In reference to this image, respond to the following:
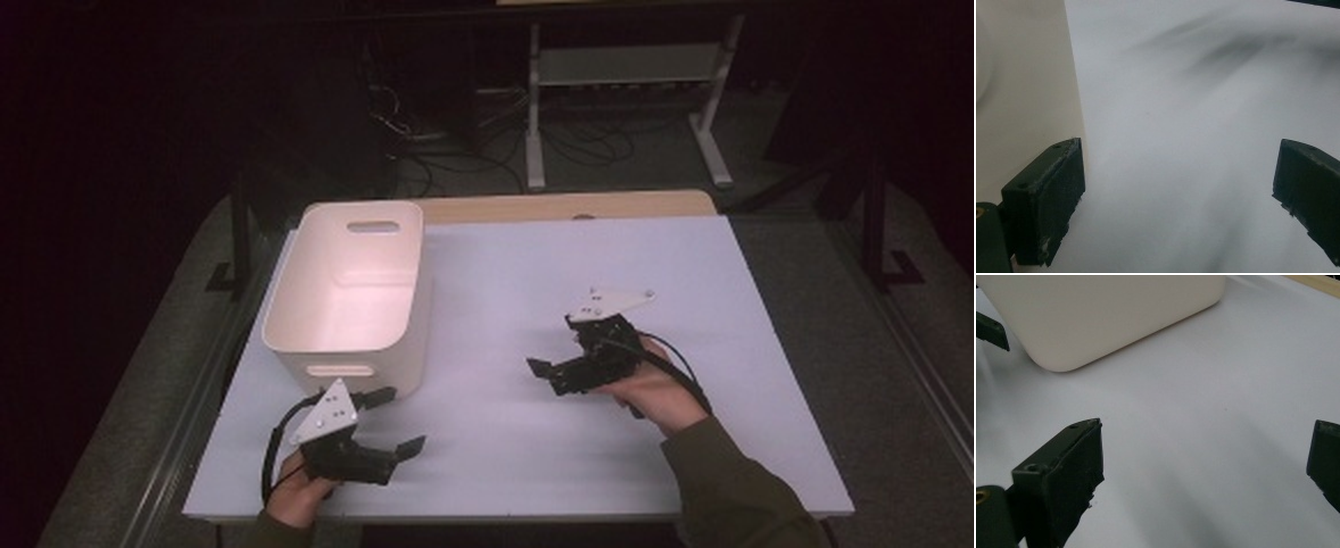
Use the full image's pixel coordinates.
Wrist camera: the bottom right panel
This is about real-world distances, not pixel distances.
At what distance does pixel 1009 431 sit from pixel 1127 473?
4.65 inches

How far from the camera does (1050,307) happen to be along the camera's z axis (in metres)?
0.21

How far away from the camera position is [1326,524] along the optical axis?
0.15 meters

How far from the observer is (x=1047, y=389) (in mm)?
256

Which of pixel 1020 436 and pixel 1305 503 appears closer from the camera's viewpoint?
pixel 1305 503

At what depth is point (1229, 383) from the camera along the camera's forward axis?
9.11 inches

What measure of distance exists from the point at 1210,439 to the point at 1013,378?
0.708 feet

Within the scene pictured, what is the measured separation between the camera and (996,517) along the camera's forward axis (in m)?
0.06

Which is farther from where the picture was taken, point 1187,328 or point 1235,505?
point 1187,328

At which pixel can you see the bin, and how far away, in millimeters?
(1099, 314), 234 millimeters

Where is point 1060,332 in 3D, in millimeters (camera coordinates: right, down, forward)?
(-86, -70, 228)

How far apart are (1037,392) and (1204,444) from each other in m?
0.17

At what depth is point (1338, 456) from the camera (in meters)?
0.07

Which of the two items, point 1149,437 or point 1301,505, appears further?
point 1149,437

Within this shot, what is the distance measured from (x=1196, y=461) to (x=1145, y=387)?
91 mm

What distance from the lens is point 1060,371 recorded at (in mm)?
256

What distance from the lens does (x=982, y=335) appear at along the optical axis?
0.766 feet

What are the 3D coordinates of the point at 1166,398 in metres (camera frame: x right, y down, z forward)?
(0.008, -0.012, 0.229)
